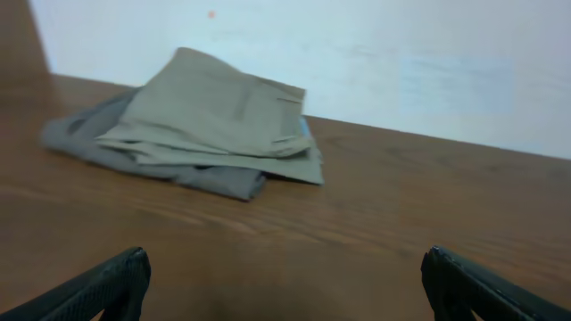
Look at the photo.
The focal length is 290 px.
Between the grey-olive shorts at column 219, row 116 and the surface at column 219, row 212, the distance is 186 millimetres.
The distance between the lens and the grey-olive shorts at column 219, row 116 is 465 millimetres.
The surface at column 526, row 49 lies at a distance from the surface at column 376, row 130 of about 290 millimetres.
